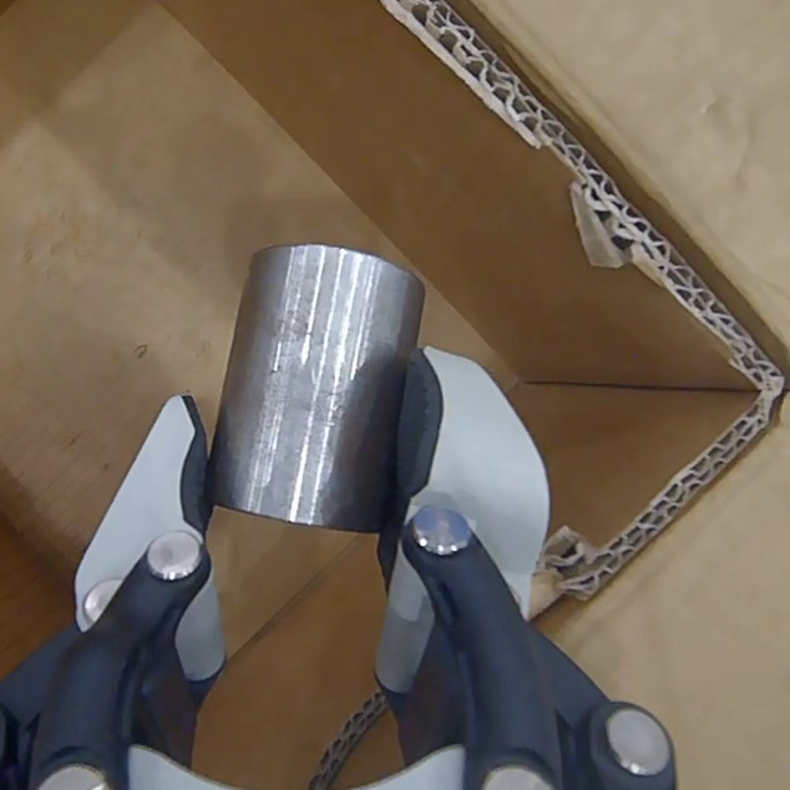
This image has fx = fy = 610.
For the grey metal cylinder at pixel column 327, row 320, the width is 0.032 m.
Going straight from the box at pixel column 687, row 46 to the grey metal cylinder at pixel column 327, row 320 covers 0.091 m.
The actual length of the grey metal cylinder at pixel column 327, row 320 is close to 0.048 m.
